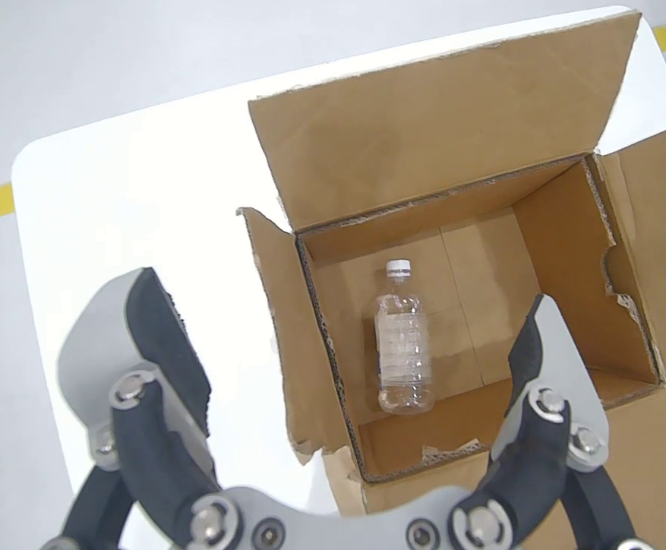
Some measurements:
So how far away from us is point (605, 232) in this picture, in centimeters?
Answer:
34.6 centimeters
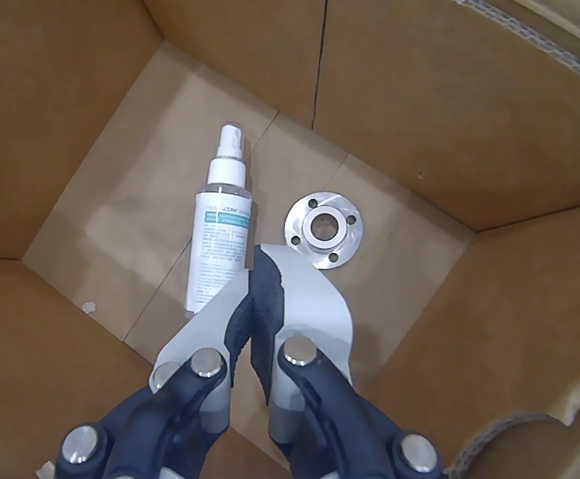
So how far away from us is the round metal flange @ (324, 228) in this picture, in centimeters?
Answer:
26.0 centimeters
